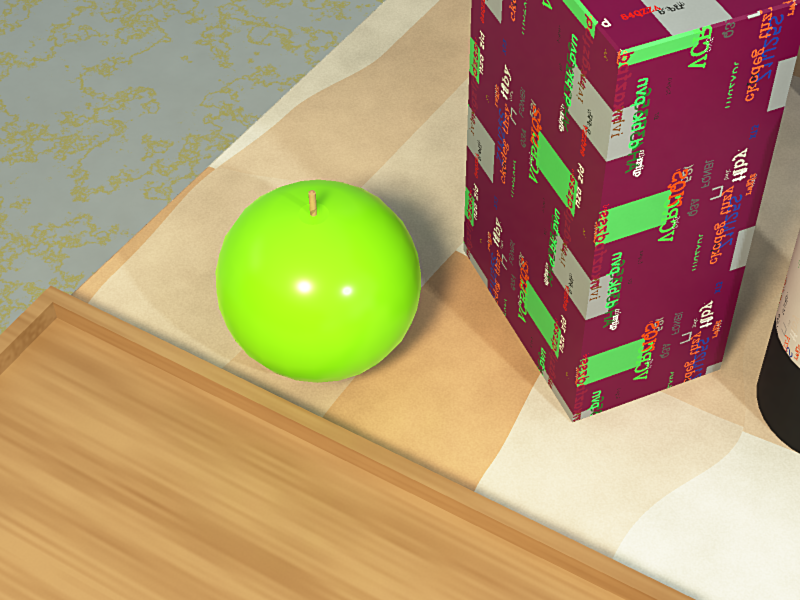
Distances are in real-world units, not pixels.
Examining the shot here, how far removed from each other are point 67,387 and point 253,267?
93 mm

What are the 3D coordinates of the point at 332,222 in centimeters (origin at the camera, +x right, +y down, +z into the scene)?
(-2.3, -2.7, 50.2)

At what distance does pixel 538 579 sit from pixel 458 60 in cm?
27.4

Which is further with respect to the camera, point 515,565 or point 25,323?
point 25,323

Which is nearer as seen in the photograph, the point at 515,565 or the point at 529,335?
the point at 515,565

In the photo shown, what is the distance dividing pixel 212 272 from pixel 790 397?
0.745 feet

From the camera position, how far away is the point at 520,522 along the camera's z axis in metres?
0.486

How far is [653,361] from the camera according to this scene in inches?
20.49

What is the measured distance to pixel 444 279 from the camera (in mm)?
576

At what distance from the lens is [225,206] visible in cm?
60.4

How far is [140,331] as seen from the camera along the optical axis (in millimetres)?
544

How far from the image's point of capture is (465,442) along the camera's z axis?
52.3 cm

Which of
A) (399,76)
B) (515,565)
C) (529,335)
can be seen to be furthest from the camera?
(399,76)

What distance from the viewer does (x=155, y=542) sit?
493 mm

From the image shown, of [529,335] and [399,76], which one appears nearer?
[529,335]

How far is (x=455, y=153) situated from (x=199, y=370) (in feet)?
0.529

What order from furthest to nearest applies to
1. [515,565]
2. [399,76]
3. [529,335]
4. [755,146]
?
[399,76] > [529,335] > [515,565] > [755,146]

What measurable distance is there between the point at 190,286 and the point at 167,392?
5.5 cm

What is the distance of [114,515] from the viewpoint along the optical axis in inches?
19.70

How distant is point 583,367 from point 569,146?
88 millimetres

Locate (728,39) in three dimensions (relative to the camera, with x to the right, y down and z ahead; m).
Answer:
(0.094, -0.074, 0.415)

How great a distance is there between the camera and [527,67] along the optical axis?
1.528 feet

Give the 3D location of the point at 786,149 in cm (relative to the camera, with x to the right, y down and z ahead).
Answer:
(16.6, -6.4, 62.4)
